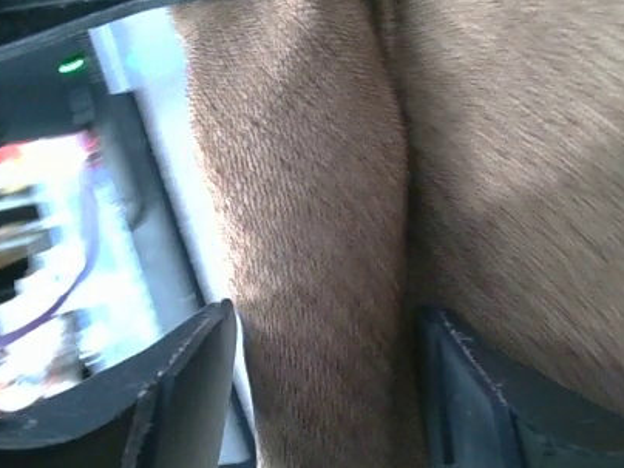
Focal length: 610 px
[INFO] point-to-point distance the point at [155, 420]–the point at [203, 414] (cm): 3.1
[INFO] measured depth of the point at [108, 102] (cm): 38.5
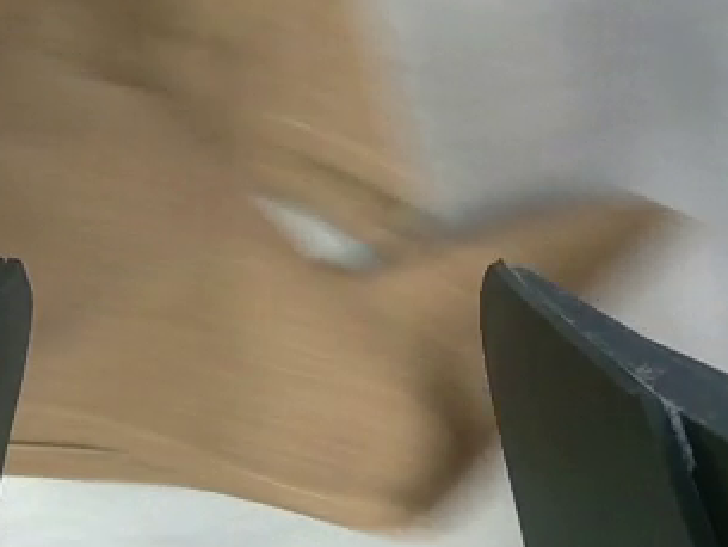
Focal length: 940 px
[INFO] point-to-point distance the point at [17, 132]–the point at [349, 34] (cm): 11.2
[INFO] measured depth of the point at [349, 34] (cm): 30.5
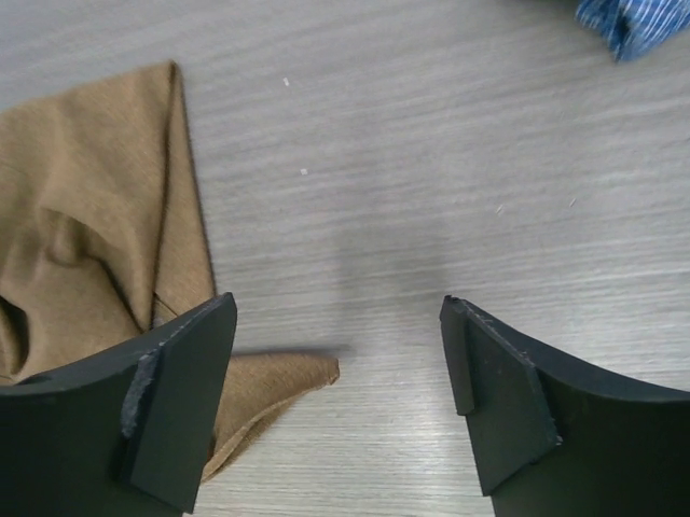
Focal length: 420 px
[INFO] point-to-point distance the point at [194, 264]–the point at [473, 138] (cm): 20.2
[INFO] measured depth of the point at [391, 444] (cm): 25.5
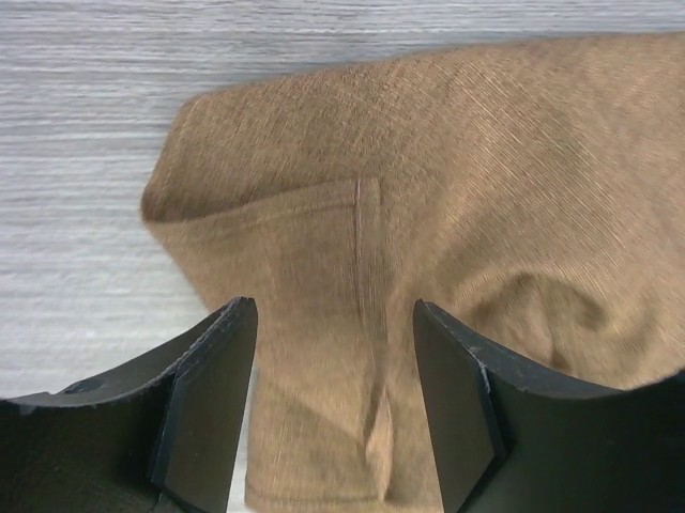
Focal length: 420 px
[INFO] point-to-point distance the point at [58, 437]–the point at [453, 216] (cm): 17.4
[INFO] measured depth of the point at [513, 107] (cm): 18.6
